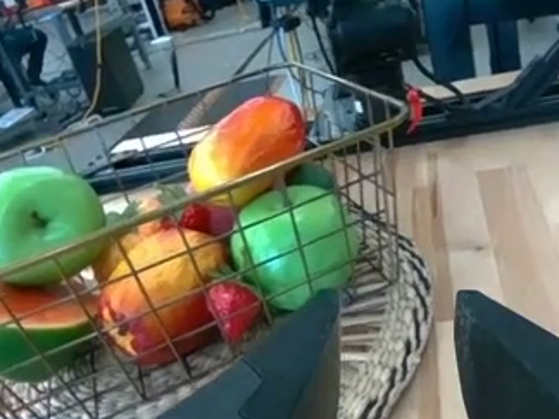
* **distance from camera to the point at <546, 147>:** 50 cm.
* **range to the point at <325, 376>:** 8 cm.
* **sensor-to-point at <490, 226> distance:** 41 cm.
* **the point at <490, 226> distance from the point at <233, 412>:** 39 cm.
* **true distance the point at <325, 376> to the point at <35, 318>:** 30 cm.
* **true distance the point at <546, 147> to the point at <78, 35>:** 442 cm.
